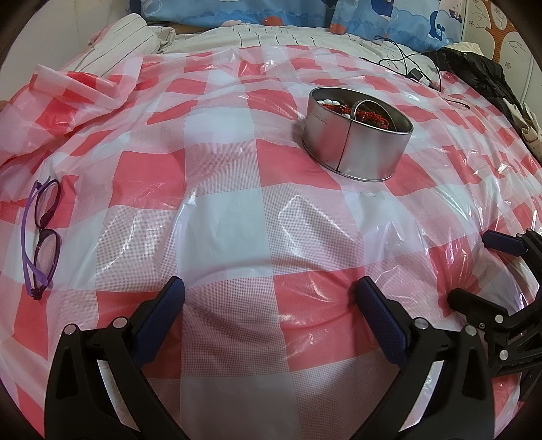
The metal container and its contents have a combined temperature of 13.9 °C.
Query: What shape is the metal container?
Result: Round, like a short cylinder
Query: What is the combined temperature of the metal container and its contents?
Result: The metal container and its contents are at 13.9 °C.
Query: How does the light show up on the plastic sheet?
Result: As shiny highlights along its wrinkles
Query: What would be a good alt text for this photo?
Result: A round metal container and a pair of purple-framed glasses rest on a wrinkled checked plastic sheet, with black gripper parts in the foreground.
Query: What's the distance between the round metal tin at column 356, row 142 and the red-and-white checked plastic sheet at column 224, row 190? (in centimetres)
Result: 10.1cm
